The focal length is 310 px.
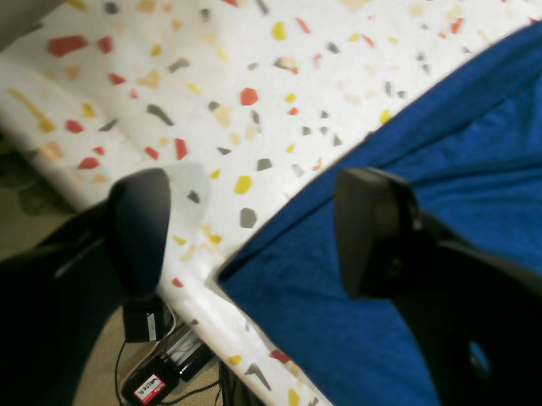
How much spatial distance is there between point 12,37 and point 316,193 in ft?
0.713

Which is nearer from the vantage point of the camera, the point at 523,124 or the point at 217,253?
the point at 217,253

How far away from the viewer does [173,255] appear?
19.7cm

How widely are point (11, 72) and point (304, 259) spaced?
0.214 meters

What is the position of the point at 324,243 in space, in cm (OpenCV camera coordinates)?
(3.9, 3.0, 22.8)

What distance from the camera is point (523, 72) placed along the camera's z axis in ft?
0.856

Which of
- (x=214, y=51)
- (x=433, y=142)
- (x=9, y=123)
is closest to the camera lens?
(x=9, y=123)

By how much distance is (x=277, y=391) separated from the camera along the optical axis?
0.215 m

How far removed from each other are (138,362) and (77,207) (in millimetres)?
940

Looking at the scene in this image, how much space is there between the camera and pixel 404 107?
24.2 cm

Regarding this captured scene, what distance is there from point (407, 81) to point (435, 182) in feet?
0.266

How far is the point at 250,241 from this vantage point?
0.712 feet

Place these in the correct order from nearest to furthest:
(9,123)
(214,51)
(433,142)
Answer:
(9,123) < (214,51) < (433,142)

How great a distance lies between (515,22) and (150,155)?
312 mm

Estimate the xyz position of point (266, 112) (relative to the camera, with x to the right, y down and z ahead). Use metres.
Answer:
(-0.003, -0.064, 0.217)

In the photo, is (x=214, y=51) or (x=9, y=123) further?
(x=214, y=51)

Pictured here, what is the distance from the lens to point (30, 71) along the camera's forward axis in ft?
0.563

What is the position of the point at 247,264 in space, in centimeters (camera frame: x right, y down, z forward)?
(-1.6, 4.3, 21.2)

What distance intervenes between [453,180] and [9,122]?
302 mm

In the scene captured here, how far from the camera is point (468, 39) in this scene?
251 millimetres

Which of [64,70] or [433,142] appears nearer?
[64,70]

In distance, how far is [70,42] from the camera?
0.176 meters

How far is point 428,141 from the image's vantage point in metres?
0.245
